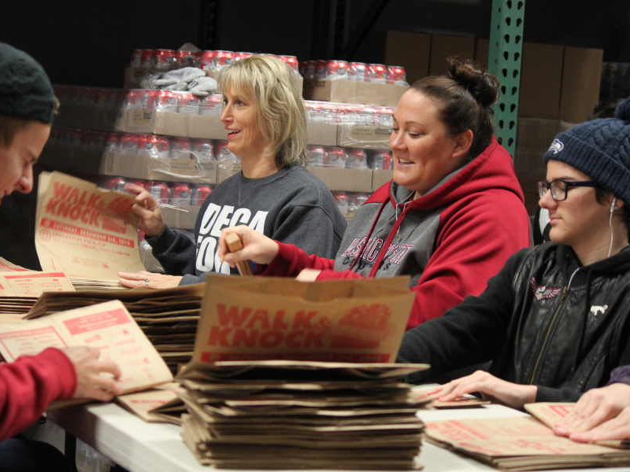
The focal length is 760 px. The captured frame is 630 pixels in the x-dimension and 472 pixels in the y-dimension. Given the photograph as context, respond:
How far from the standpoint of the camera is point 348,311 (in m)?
1.14

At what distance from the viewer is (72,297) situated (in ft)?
5.27

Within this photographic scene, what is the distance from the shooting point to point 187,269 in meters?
3.00

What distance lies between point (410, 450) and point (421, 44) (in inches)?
154

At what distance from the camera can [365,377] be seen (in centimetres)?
115

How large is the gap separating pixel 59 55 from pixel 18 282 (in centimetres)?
403

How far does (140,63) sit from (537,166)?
249cm

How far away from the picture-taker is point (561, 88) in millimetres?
4805

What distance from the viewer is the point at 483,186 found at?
224cm

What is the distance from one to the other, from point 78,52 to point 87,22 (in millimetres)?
242

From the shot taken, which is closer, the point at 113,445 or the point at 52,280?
the point at 113,445

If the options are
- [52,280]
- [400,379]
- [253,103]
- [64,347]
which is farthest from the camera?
[253,103]

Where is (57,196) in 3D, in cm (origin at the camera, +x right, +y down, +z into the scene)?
(-76, -12, 224)

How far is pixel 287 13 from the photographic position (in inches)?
244

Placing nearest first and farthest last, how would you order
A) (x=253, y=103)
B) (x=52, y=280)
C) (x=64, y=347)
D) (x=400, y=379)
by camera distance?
(x=64, y=347)
(x=400, y=379)
(x=52, y=280)
(x=253, y=103)

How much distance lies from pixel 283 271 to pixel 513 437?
1100 millimetres

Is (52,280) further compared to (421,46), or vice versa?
(421,46)

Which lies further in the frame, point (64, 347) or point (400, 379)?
point (400, 379)

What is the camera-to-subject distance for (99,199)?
235 cm

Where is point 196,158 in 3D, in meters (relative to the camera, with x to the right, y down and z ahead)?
(-0.56, -0.37, 3.60)

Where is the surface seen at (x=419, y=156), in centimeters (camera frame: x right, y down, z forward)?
(32, -24, 232)

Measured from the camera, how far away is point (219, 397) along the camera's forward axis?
1.09m

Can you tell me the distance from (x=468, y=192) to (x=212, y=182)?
1.70m
